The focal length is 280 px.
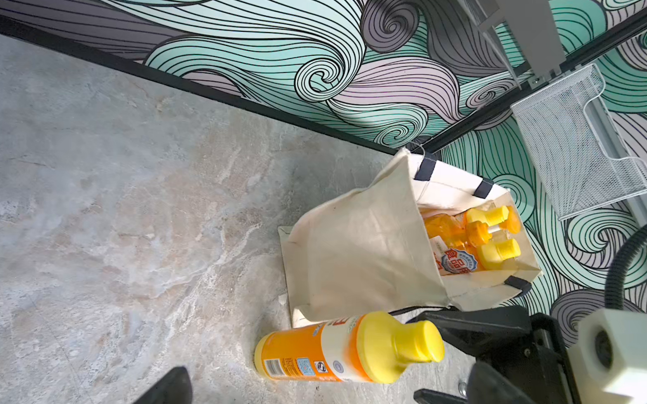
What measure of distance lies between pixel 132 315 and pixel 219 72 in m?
0.362

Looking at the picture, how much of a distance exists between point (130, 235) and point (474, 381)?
0.353m

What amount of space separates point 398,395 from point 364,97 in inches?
22.31

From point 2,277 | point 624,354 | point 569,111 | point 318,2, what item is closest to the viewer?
point 624,354

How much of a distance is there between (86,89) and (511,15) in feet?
1.590

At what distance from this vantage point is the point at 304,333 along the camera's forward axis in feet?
0.938

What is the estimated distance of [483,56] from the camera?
23.67 inches

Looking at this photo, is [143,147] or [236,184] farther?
[236,184]

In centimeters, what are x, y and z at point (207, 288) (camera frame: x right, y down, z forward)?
(-14.5, 10.3, 34.6)

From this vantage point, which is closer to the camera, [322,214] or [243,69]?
[322,214]

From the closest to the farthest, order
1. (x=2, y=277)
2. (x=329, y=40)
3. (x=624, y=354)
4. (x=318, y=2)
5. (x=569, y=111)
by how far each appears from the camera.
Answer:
(x=624, y=354) < (x=2, y=277) < (x=318, y=2) < (x=329, y=40) < (x=569, y=111)

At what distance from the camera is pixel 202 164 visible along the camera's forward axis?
407 mm

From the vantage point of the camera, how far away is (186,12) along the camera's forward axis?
0.381 m

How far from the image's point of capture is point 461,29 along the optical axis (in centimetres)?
52.4

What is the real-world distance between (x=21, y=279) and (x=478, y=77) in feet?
2.733

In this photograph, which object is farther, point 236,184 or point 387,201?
point 236,184

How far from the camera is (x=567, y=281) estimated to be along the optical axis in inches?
25.06

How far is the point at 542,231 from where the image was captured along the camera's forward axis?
68.0 cm

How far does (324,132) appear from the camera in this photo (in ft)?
2.189

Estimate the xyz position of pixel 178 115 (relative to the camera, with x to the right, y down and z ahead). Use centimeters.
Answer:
(-20.8, -11.6, 41.0)

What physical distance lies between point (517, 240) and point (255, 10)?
0.539 m

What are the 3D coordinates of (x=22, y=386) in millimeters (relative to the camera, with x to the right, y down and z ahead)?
(-249, 144, 226)

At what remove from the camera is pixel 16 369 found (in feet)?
0.748
